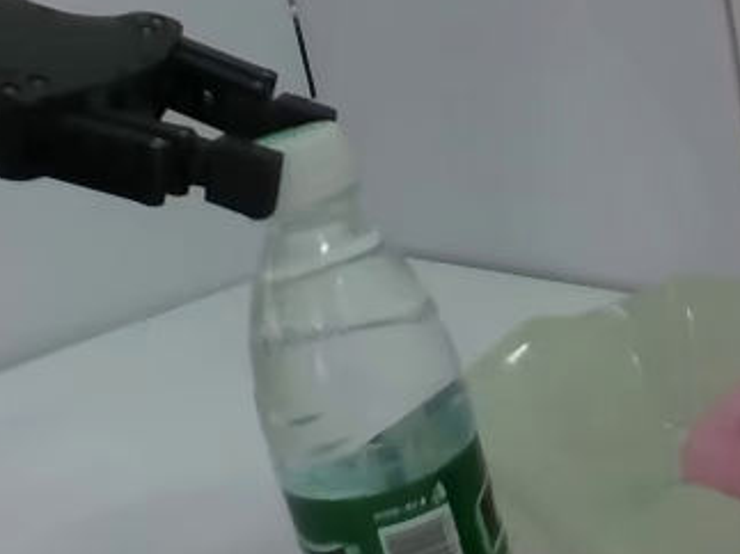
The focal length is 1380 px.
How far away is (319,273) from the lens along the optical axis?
38.2 centimetres

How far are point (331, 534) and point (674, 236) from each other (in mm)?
415

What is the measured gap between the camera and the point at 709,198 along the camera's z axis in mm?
723

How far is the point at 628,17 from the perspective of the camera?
72.5 cm

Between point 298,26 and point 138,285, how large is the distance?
0.216m

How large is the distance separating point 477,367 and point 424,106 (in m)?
0.374

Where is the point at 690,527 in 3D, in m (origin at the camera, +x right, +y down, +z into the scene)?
(0.092, 0.072, 0.410)

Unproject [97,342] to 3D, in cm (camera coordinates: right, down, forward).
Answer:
(-17.8, 4.3, 90.3)

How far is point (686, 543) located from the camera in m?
0.418

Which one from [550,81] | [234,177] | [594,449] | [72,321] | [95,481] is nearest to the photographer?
[234,177]

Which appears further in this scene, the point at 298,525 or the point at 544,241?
the point at 544,241

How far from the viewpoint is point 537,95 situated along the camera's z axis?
80.3 centimetres

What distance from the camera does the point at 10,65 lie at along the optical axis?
37.1 centimetres

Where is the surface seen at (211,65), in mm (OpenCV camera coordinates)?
(-45, -61, 394)

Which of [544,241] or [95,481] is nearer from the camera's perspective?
[95,481]

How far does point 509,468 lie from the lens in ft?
1.686

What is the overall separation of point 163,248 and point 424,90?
0.217m

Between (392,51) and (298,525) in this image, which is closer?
(298,525)

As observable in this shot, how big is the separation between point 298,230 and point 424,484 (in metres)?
0.078

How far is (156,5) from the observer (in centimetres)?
92.7

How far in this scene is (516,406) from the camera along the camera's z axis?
1.785ft

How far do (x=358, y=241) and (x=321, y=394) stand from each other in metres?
0.044

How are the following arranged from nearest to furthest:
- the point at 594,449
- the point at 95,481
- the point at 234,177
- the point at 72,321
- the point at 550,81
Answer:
the point at 234,177 → the point at 594,449 → the point at 95,481 → the point at 550,81 → the point at 72,321
